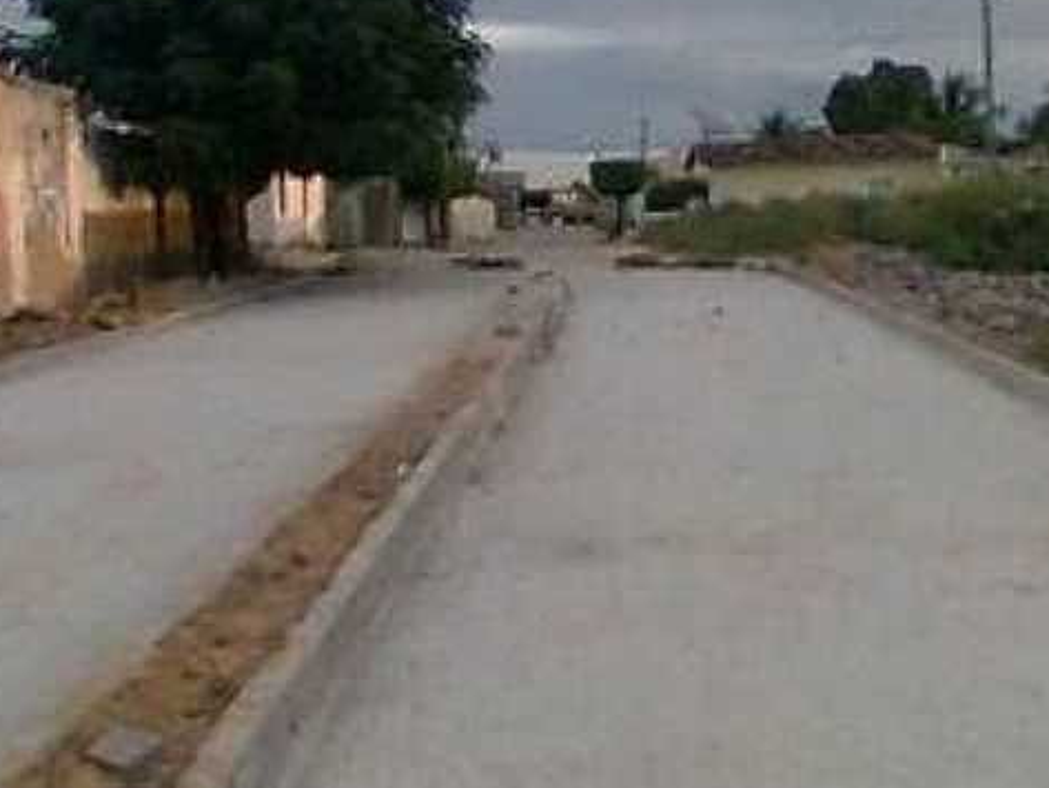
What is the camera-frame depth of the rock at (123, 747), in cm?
662.5
